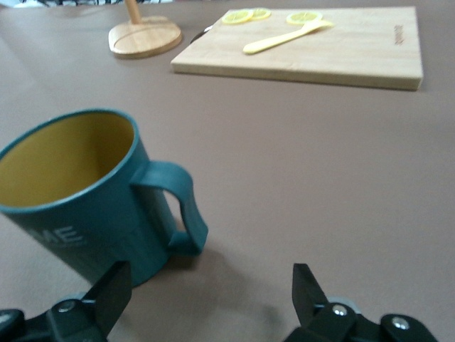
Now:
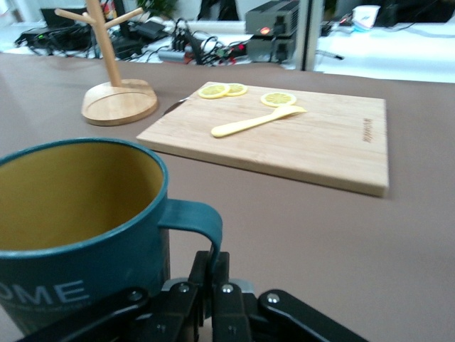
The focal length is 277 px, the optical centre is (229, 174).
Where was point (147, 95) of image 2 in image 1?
[170, 28]
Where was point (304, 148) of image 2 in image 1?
[336, 55]
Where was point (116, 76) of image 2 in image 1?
[137, 14]
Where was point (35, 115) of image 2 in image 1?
[65, 57]
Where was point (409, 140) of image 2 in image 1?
[443, 42]
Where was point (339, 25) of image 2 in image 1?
out of view
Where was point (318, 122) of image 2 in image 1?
[347, 33]
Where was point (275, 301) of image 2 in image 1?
on the gripper
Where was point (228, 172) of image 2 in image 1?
[264, 83]
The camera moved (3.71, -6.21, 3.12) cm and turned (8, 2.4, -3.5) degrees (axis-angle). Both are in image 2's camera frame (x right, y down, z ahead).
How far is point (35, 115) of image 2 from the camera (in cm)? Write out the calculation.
Same point in image 1: (65, 57)
Lens distortion: small
With the camera's turn undone = (65, 57) rotated by (-8, -2.4, 3.5) degrees = (64, 88)
Parallax in x = 64 - 35 = 29 px
Pixels from centre = 64 - 229 = -165 px
Depth = (focal length · move right - pixels from centre · move ahead) / parallax = (277 · 3.71 - (-165) · 3.12) / 29 = (1027.67 - (-514.8)) / 29 = 1542.47 / 29 = 53.2 cm
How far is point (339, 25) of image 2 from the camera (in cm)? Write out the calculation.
Same point in image 1: out of view, so can't triangulate
Depth by eye ≈ 103.1 cm
